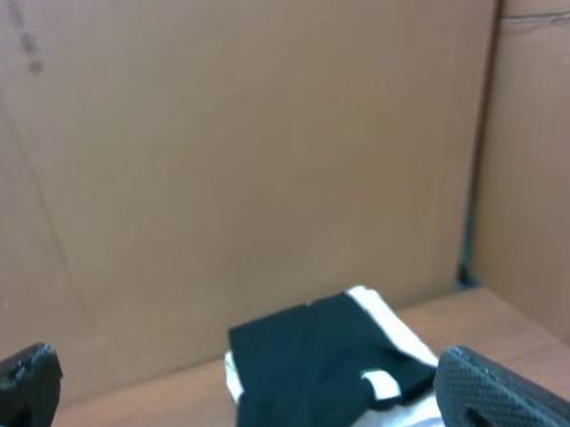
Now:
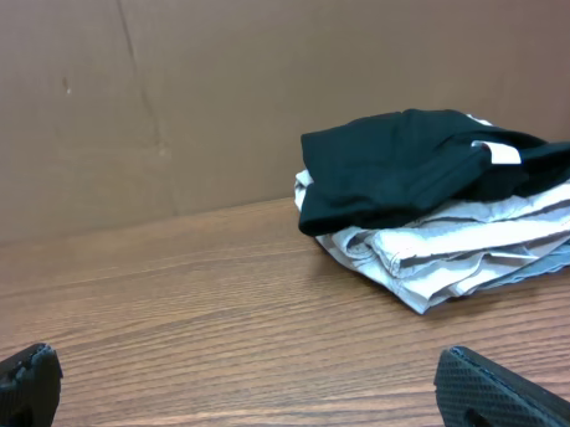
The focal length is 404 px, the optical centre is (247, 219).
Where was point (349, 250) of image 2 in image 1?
out of view
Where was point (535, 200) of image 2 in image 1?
[413, 411]
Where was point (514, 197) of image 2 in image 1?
[398, 407]
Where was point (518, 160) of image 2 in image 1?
[396, 392]
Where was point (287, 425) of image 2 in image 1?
out of view
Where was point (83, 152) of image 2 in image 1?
hidden
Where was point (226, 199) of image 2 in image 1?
[163, 367]
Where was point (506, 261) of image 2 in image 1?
out of view
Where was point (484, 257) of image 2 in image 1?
out of view
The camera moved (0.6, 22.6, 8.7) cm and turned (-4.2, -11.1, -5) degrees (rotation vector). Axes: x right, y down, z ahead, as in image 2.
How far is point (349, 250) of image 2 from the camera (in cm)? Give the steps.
In image 1: out of view, so can't triangulate
Depth ≈ 41.0 cm
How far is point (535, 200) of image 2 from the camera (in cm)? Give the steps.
In image 1: (413, 411)
Lens distortion: small
With the camera's turn undone = (413, 411) rotated by (4.2, 11.1, 5) degrees = (487, 411)
Parallax in y = 411 - 200 = 211 px
Pixels from centre = 411 - 219 = 192 px
Depth = (focal length × move down - pixels from centre × move ahead) / parallax = (404 × 22.6 - 192 × 8.7) / 211 = (9130.4 - 1670.4) / 211 = 7460 / 211 = 35.4 cm
